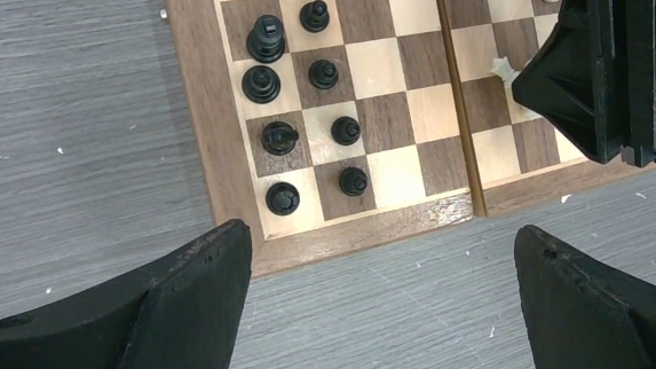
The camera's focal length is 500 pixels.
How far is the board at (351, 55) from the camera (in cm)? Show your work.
Real size ≈ 14.3 cm
Opposite edges: (186, 89), (442, 37)
Size in the image = √((442 - 186)² + (89 - 37)²) = 261 px
Depth = focal length · real size / size in the image = 500 · 14.3 / 261 = 27.4 cm
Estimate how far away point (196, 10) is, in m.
0.248
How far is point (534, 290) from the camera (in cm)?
12.8
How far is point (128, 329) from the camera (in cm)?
8.1
